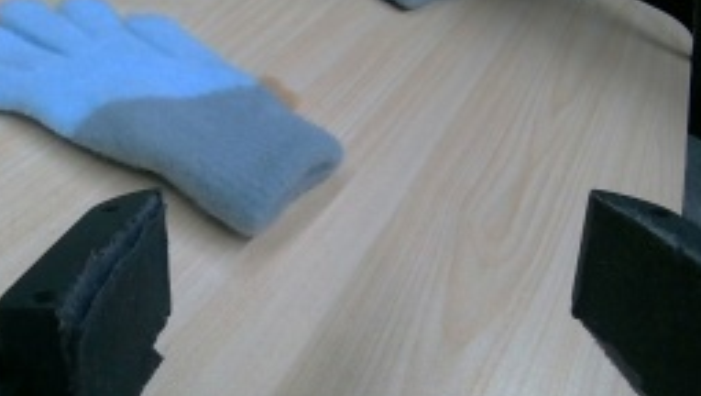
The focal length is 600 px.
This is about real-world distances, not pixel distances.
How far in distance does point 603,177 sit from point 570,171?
0.017 metres

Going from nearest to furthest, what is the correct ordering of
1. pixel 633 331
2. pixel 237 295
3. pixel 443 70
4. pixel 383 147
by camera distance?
pixel 633 331 < pixel 237 295 < pixel 383 147 < pixel 443 70

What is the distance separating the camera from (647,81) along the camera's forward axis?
0.341 m

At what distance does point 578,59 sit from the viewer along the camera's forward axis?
335mm

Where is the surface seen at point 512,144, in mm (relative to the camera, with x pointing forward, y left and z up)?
(261, -70, 23)

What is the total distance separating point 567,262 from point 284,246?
10.5 centimetres

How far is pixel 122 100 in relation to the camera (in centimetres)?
19.2

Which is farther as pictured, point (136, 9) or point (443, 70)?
point (443, 70)

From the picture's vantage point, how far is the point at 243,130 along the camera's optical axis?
7.64 inches

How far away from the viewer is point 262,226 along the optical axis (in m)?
0.177

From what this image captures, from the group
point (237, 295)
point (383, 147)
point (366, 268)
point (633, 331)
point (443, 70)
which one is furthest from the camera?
point (443, 70)

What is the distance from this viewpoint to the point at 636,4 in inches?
16.42

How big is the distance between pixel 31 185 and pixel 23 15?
0.258 ft

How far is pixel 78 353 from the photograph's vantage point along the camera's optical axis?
0.066 meters

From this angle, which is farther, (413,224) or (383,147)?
(383,147)

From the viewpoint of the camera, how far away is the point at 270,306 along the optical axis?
0.562ft

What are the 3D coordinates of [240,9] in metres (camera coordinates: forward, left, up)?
(0.272, 0.051, 0.087)

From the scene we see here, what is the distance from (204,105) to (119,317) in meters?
0.133

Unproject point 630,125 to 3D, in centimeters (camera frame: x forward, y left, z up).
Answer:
(30.2, -13.9, 3.6)

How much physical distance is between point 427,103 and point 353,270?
10.4 cm

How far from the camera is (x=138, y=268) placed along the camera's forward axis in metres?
0.085

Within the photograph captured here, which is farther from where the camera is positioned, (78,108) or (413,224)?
(413,224)

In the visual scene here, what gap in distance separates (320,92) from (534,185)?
0.095 metres
